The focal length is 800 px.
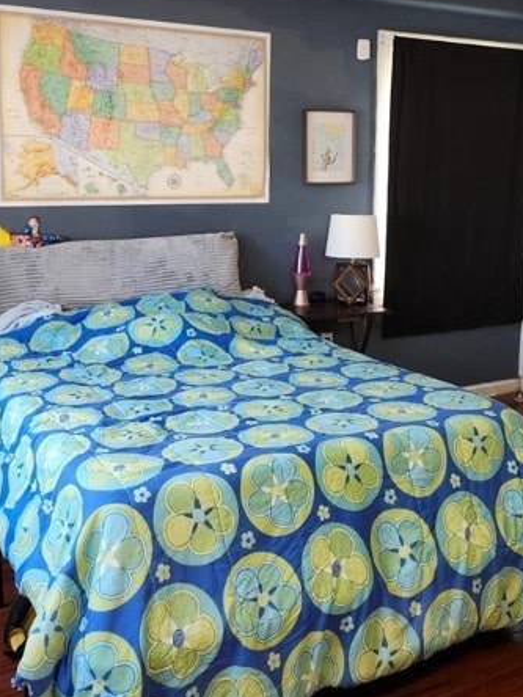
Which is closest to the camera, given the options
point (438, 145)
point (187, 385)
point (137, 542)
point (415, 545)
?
point (137, 542)

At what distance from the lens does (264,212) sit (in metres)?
4.15

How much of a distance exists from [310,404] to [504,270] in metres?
2.84

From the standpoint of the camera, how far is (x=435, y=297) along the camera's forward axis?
4.71 metres

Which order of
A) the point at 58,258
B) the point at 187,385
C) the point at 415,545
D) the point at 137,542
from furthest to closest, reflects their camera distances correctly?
the point at 58,258, the point at 187,385, the point at 415,545, the point at 137,542

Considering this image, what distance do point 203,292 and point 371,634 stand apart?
173 cm

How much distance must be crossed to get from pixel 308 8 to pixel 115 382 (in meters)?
2.36

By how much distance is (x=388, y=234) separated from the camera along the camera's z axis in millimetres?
4484

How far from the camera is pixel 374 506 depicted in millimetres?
2206

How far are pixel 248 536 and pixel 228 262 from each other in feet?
6.75

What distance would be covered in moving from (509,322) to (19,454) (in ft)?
11.6

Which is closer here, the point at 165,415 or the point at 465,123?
the point at 165,415

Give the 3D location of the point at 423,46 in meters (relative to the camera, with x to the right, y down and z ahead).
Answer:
(0.91, -1.70, 4.32)

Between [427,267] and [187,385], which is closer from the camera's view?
[187,385]

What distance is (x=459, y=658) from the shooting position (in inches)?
100

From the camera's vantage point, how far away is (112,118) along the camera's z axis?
3.66 metres

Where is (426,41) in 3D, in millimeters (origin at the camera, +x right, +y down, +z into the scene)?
(934, -1736, 4334)

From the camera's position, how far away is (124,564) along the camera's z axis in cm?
188

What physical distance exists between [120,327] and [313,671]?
155cm

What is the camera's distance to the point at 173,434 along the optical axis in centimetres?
229

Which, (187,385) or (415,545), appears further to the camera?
(187,385)

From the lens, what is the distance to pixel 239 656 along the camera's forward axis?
2.01 metres

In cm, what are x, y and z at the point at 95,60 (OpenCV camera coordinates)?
(-76, -131, 357)
